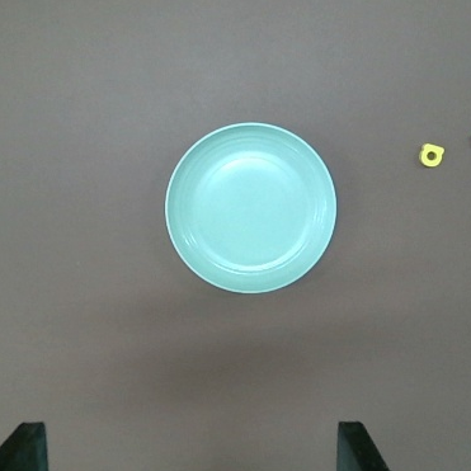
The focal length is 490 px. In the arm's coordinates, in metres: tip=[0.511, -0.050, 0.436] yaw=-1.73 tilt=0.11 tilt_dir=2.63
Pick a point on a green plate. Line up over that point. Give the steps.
Green plate: pixel (250, 203)
Spot straight below the gripper: (229, 231)
Offset right in the picture ~ 0.026 m
Offset up in the picture ~ 0.033 m
Picture right, in the arm's axes = (cos(yaw), sin(yaw)) = (cos(-1.73), sin(-1.73)) = (-0.159, -0.987)
Picture up, in the arm's axes = (-sin(yaw), cos(yaw)) = (0.987, -0.159)
Move = offset right * picture right + offset up * picture up = 0.026 * (-0.159, -0.987) + 0.033 * (0.987, -0.159) = (0.028, -0.031) m
Goal = tip + move = (0.511, -0.050) + (0.028, -0.031) = (0.539, -0.081) m
Length of the move = sqrt(0.028**2 + (-0.031)**2) = 0.042 m
Lined up before the move (within 0.02 m)? 0.042 >= 0.02, so no
